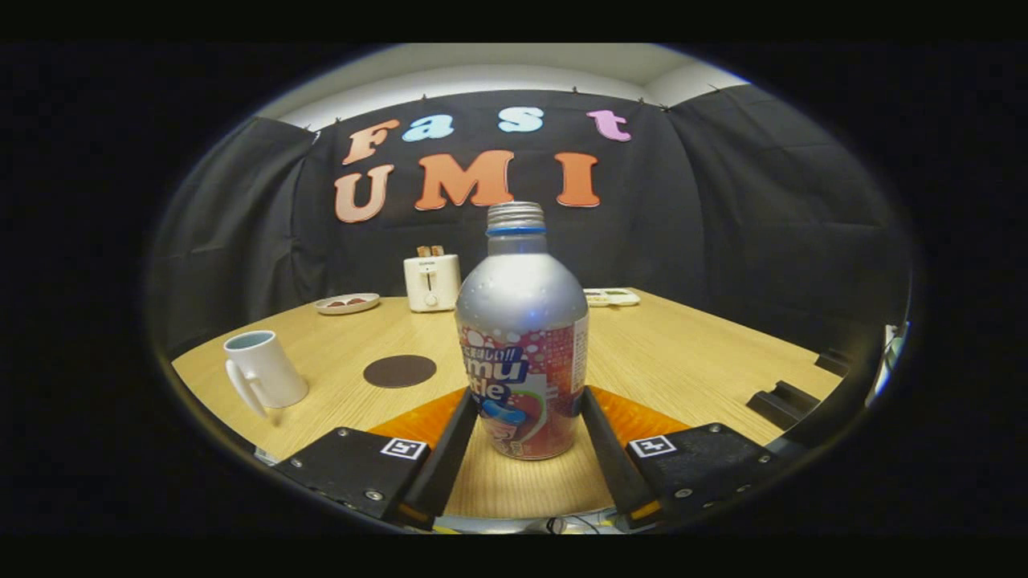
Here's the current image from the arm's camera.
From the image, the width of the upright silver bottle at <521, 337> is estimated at 59 millimetres.
